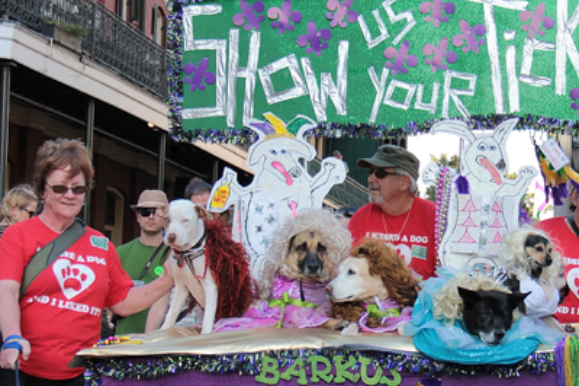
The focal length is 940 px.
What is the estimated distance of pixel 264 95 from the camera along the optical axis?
6516 mm

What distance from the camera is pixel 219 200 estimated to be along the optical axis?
20.1ft

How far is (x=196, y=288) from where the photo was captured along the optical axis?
17.4 ft

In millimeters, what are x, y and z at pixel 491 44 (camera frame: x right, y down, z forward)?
(1326, -976, 6201)

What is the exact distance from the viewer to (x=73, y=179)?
5021 millimetres

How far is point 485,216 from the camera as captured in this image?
567 cm

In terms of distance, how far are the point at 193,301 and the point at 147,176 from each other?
69.4 feet

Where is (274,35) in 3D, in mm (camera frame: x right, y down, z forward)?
(-94, -1077, 6592)

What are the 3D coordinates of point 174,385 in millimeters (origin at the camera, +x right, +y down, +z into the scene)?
(-554, 932, 4560)

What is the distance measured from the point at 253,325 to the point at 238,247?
0.52 metres

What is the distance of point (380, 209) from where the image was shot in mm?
6453

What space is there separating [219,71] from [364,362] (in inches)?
113

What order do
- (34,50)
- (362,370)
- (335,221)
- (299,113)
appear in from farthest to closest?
(34,50), (299,113), (335,221), (362,370)

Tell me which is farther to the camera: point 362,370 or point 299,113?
point 299,113

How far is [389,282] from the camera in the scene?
5.13 meters

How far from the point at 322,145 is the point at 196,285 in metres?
18.2

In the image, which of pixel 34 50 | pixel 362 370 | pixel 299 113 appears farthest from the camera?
pixel 34 50

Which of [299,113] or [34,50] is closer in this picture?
[299,113]

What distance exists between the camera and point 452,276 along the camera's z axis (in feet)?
15.5

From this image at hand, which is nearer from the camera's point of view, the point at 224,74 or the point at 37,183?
the point at 37,183

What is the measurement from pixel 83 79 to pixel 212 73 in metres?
10.4

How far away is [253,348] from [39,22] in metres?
12.1

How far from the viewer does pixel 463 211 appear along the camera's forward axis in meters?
5.74
